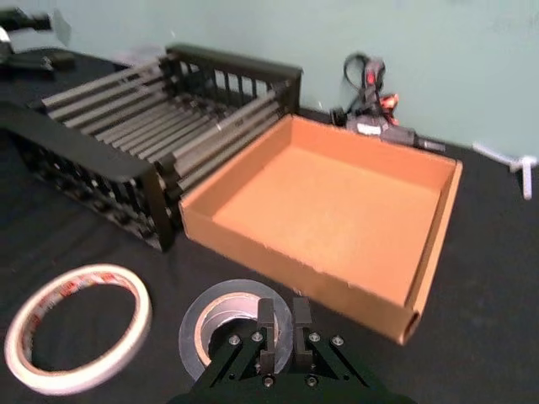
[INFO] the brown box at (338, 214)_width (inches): 8.1
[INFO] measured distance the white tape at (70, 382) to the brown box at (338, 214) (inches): 9.9
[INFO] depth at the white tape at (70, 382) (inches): 7.9
